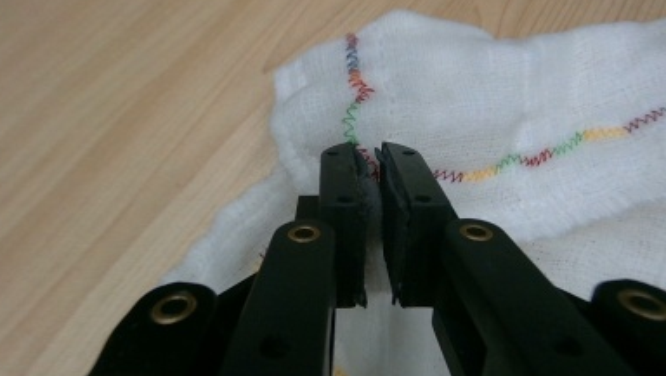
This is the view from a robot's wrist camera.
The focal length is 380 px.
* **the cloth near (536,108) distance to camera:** 114 mm
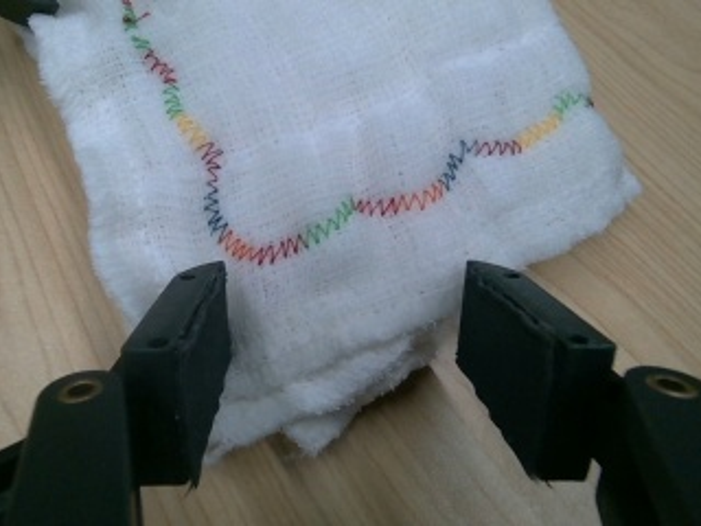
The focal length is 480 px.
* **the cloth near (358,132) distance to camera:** 114 mm
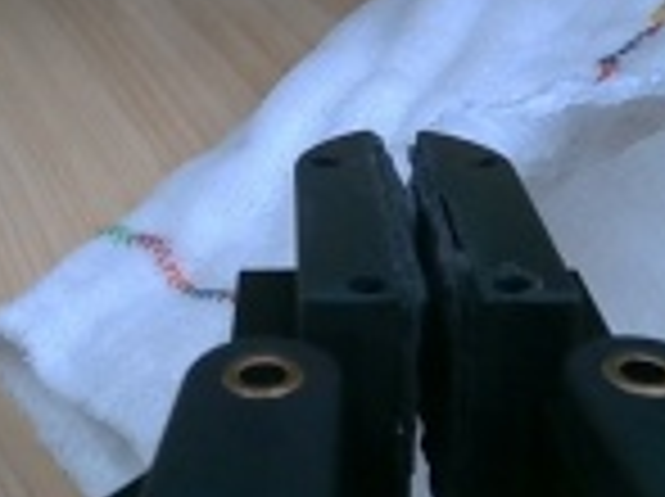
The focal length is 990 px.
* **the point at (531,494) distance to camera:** 80 mm
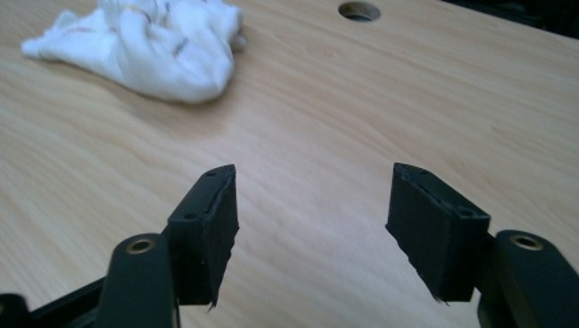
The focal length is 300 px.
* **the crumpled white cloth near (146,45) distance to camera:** 219 mm
